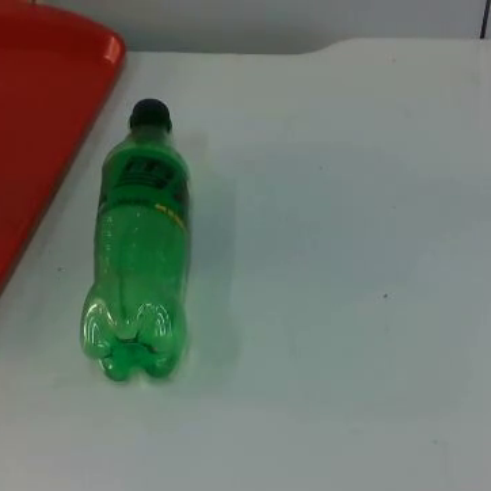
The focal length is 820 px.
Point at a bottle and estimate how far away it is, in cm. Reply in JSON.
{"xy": [133, 324], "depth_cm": 46.0}
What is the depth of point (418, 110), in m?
0.654
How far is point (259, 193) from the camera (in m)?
0.603
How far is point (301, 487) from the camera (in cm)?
44.2
